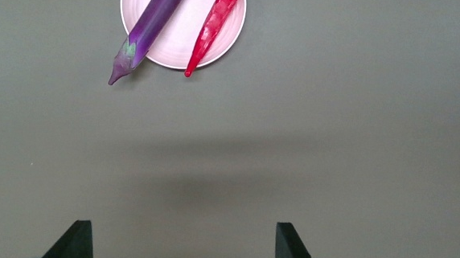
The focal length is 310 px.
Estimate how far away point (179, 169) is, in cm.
53.9
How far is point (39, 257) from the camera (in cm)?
55.9
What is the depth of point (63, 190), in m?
0.549
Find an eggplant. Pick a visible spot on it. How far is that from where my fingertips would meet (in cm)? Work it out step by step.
Where the fingertips would meet: pixel (185, 228), depth ≈ 16.4 cm
Eggplant: pixel (163, 6), depth ≈ 46.7 cm
Ahead = object depth − fingertip depth = 46.7 − 16.4 = 30.3 cm
Right of the fingertips ≈ -5.2 cm
Down from the fingertips ≈ -21.8 cm
Straight-line distance = √(ahead² + right² + down²) = √(30.3² + (-5.2)² + (-21.8)²) = 37.7 cm
